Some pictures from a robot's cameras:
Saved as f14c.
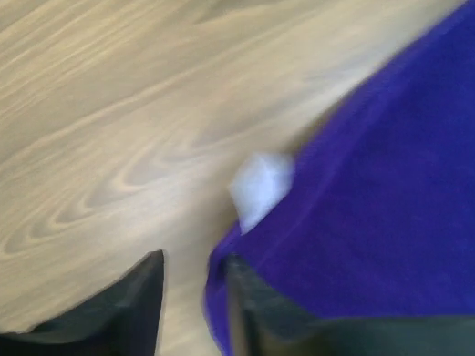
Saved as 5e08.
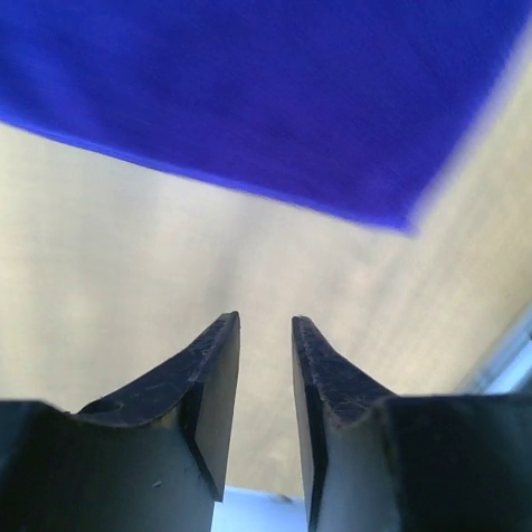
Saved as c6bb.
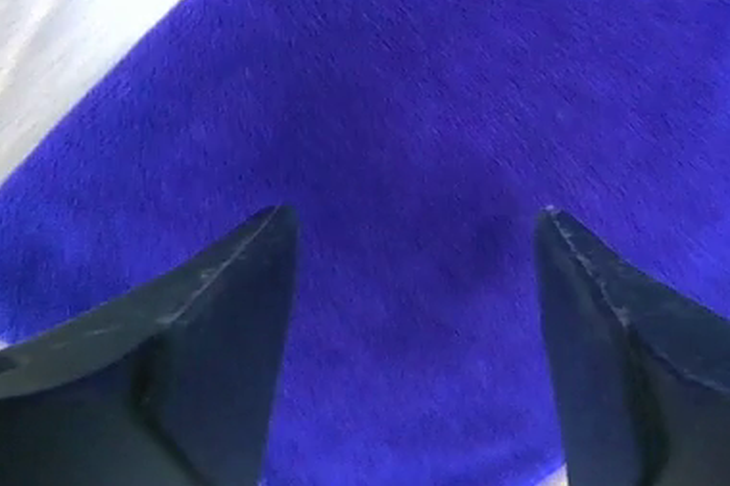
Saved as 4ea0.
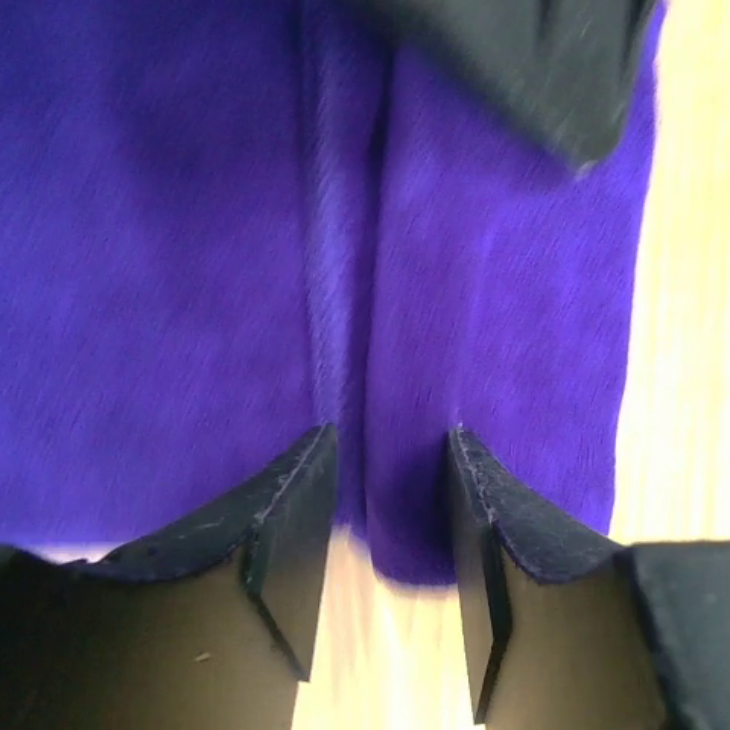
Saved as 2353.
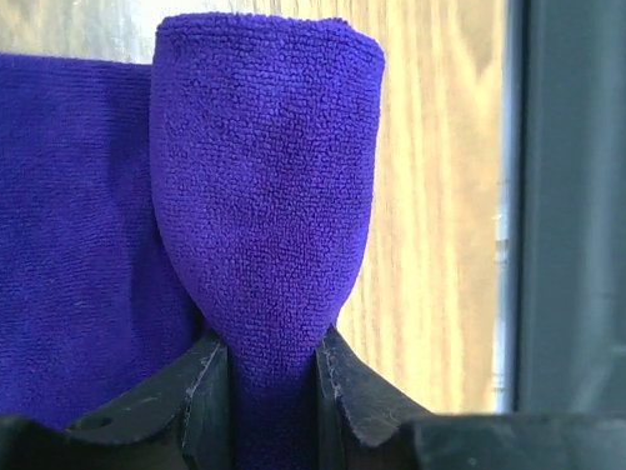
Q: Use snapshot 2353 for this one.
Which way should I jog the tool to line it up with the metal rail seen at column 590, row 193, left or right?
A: right
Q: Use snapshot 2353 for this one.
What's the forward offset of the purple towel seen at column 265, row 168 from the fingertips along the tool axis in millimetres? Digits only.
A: 5
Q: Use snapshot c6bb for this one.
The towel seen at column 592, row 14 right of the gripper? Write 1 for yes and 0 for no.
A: 1
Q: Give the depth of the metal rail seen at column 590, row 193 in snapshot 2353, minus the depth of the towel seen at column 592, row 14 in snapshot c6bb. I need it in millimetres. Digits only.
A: 104
